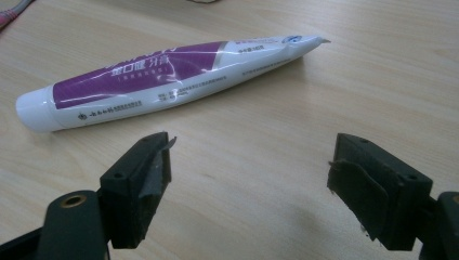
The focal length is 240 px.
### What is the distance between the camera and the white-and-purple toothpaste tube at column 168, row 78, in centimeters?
approximately 15.0cm

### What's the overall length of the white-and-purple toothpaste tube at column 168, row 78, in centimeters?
approximately 19.1cm

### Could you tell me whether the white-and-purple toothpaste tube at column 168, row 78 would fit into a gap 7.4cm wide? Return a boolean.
true

